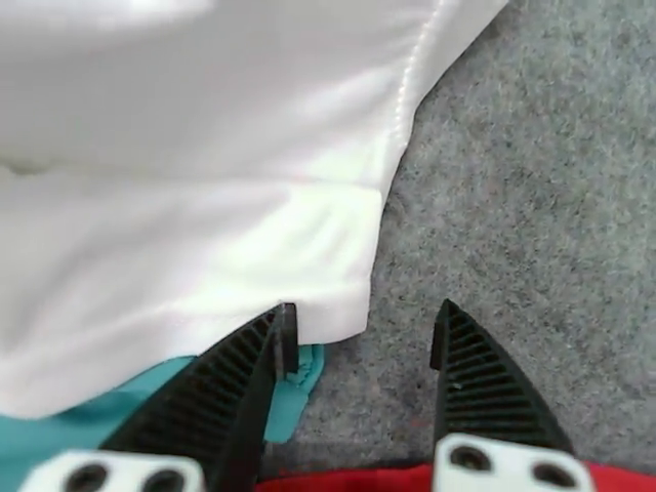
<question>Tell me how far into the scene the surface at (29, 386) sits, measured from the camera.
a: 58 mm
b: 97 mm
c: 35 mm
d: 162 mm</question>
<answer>b: 97 mm</answer>
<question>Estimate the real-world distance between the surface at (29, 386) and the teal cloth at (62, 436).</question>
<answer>26 mm</answer>
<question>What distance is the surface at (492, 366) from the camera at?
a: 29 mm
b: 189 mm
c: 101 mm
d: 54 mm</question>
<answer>c: 101 mm</answer>
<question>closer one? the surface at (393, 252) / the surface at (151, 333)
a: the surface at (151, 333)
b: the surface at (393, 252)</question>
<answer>a: the surface at (151, 333)</answer>
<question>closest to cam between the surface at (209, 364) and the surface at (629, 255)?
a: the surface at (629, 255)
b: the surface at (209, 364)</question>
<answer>b: the surface at (209, 364)</answer>
